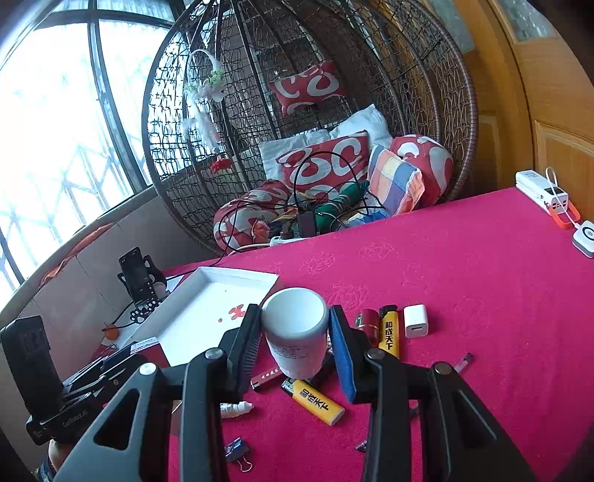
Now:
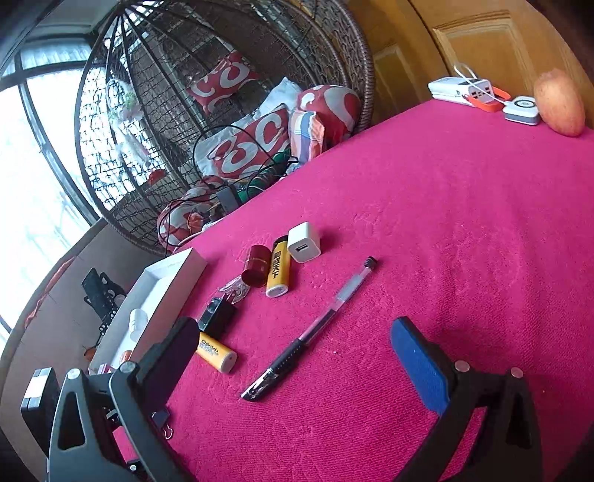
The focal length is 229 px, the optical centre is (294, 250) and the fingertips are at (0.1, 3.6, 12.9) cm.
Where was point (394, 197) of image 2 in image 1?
[485, 298]
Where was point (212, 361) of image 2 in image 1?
[318, 413]
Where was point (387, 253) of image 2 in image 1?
[478, 352]
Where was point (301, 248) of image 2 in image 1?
[415, 328]
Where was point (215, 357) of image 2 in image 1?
[324, 411]
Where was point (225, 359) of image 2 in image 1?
[338, 415]
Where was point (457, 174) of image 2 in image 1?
[531, 292]
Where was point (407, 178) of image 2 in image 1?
[495, 281]
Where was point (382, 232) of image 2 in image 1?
[475, 330]
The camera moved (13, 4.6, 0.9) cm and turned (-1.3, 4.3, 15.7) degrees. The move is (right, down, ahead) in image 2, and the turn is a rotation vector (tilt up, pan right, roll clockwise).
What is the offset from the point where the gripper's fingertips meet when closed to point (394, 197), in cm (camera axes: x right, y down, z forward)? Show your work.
Same point in image 1: (485, 298)
Lens distortion: too large to triangulate
Depth by eye ≈ 21.6 cm
Right of the camera ≈ 10.3 cm
Down from the camera ≈ -5.4 cm
Offset = (right, down, depth) − fingertips = (10.3, -5.4, 21.6) − (0.1, 3.6, 12.9) = (10.2, -9.0, 8.7) cm
If I closed now, would that point be between the fingertips? no
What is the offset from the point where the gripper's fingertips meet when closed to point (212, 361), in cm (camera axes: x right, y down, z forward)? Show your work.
Same point in image 1: (318, 413)
Lens distortion: too large to triangulate
Depth by eye ≈ 18.4 cm
Right of the camera ≈ -7.6 cm
Down from the camera ≈ 10.3 cm
Offset = (right, down, depth) − fingertips = (-7.6, 10.3, 18.4) − (0.1, 3.6, 12.9) = (-7.7, 6.7, 5.5) cm
If I closed now, would that point be between the fingertips? no
